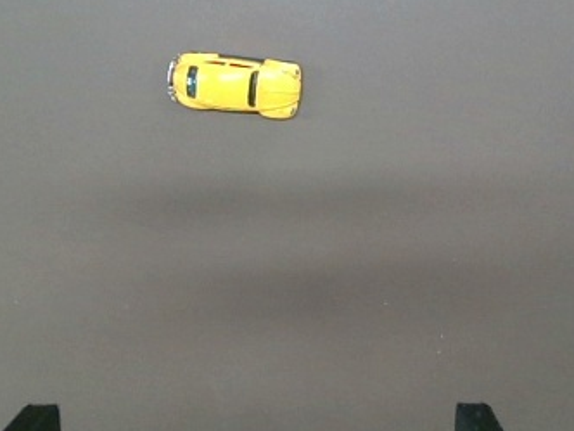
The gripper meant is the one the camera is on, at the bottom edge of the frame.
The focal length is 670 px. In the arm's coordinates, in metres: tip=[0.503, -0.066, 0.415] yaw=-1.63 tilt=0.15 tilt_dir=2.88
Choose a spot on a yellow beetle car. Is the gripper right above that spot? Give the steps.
Yellow beetle car: at (203, 80)
Spot straight below the gripper: (305, 123)
Offset right in the image ~ -0.081 m
Offset up in the image ~ 0.041 m
Image right, in the arm's axes = (cos(yaw), sin(yaw)) = (cos(-1.63), sin(-1.63)) = (-0.059, -0.998)
Image up, in the arm's axes = (-sin(yaw), cos(yaw)) = (0.998, -0.059)
Move = offset right * image right + offset up * image up = -0.081 * (-0.059, -0.998) + 0.041 * (0.998, -0.059) = (0.046, 0.078) m
Goal = tip + move = (0.503, -0.066) + (0.046, 0.078) = (0.549, 0.012) m
Distance to move = sqrt(0.046**2 + 0.078**2) = 0.091 m
Lined up (within 0.02 m)? 0.091 >= 0.02, so no
